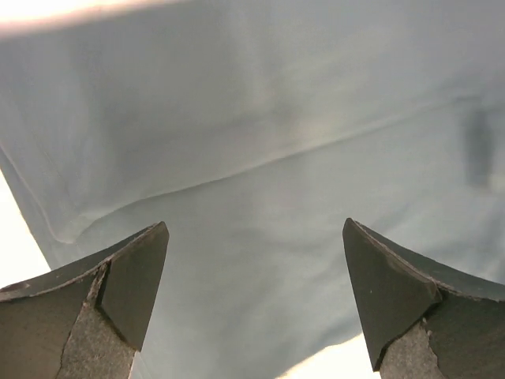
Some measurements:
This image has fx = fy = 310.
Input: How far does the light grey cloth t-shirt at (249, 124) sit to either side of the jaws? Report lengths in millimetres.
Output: left 4
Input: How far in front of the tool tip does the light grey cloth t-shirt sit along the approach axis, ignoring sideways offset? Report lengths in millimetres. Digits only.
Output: 139
